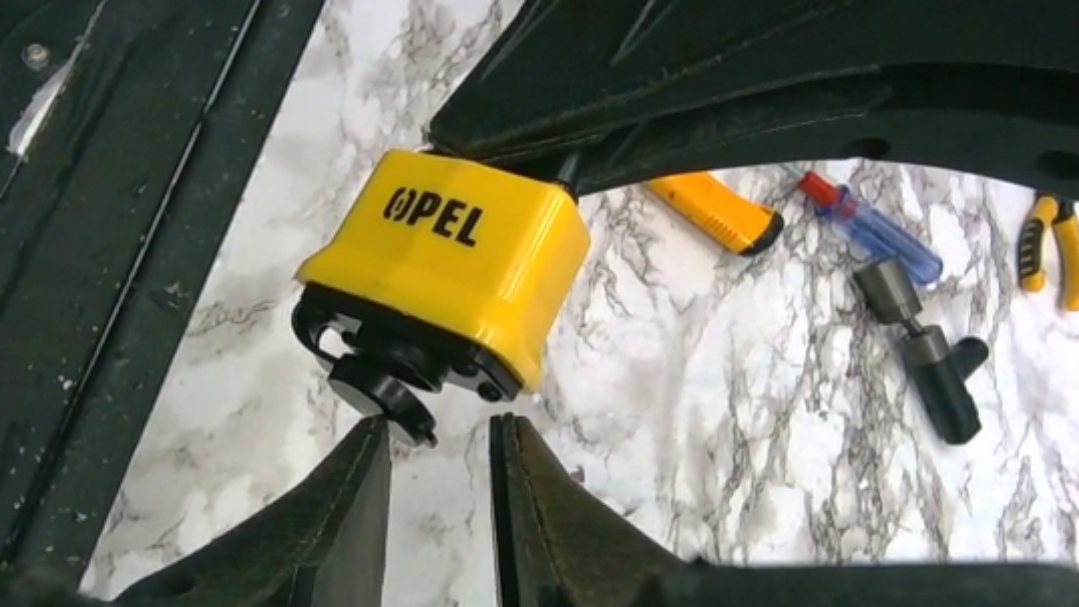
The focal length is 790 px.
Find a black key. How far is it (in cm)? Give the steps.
Position in the image: (380, 394)
Edges: (334, 360), (434, 426)
Apparent size = √((434 − 334)² + (426 − 360)²) = 120 px
Real size ≈ 2.3 cm
Depth = focal length × real size / apparent size = 790 × 2.3 / 120 = 15.1 cm
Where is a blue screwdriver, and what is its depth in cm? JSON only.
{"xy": [869, 228], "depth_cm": 51.5}
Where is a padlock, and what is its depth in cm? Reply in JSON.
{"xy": [445, 268], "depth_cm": 13.8}
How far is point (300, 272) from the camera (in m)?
0.148
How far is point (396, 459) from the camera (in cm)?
38.3
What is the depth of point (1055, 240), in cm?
60.2
